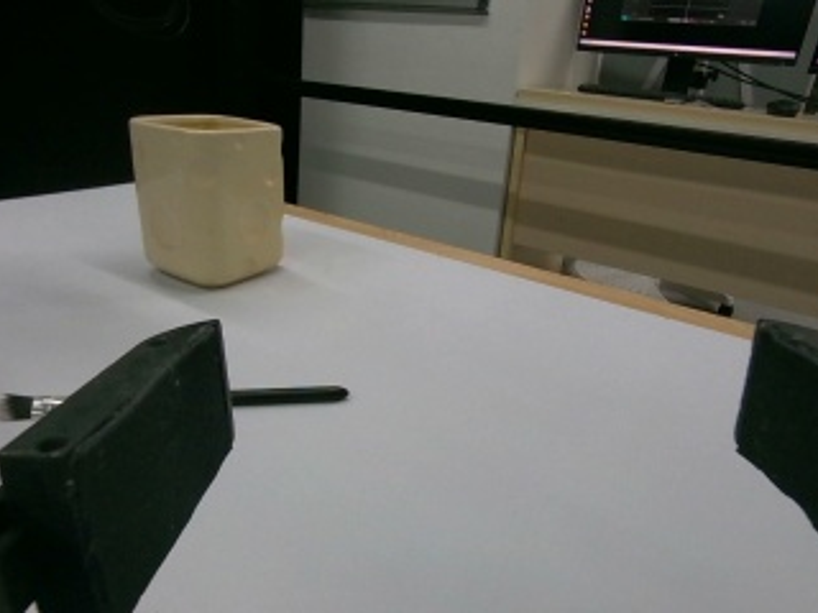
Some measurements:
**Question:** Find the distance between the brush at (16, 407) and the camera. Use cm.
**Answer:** 24.5 centimeters

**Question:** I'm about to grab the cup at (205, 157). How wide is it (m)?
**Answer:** 0.096 meters

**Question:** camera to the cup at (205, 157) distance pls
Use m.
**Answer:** 0.352 meters

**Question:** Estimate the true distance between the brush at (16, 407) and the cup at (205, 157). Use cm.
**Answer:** 18.0 centimeters

